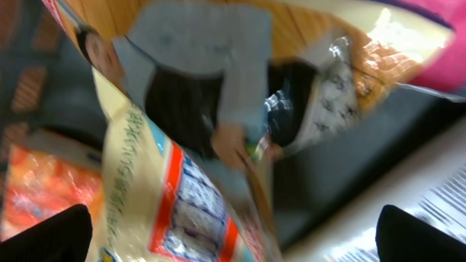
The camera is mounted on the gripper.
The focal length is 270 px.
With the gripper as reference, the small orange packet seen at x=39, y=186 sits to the left.
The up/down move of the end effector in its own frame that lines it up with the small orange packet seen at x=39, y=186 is 0.021 m down.
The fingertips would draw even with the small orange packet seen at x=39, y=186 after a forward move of 0.044 m.
